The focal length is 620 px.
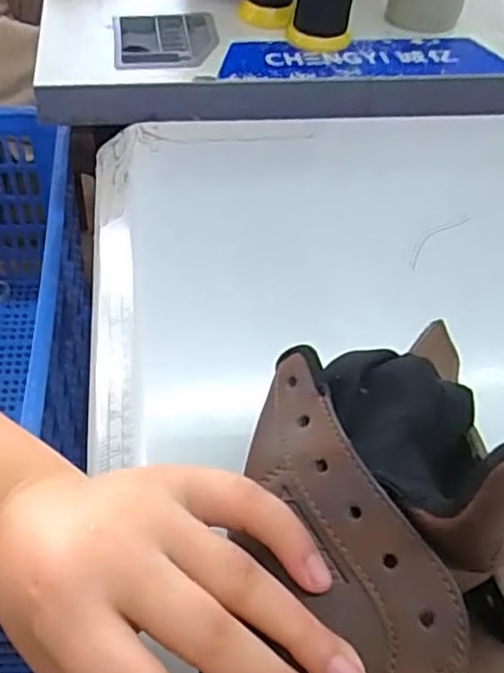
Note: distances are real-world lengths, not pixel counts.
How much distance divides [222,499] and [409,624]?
0.229 ft

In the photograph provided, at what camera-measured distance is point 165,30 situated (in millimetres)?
647

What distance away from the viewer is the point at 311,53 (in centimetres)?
61.4

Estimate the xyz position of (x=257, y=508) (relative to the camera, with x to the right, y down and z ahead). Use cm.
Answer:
(0.1, 5.7, 20.0)

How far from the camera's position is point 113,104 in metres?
0.553

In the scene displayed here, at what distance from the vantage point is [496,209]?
1.658 ft

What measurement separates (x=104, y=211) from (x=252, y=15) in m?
0.287

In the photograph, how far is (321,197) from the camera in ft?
1.658

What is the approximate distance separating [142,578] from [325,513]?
0.224 feet

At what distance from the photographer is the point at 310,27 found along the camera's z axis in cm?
61.8

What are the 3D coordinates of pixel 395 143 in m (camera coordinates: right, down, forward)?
(0.111, -0.152, 0.550)

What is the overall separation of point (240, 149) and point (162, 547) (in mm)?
403

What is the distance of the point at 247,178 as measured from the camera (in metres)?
0.506

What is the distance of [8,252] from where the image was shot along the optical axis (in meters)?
0.981

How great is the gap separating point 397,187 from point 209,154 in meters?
0.148

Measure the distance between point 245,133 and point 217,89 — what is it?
0.176 ft

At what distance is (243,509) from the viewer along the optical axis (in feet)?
0.659

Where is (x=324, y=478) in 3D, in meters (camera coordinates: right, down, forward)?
(0.024, 0.051, 0.216)

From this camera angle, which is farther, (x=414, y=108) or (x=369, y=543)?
(x=414, y=108)
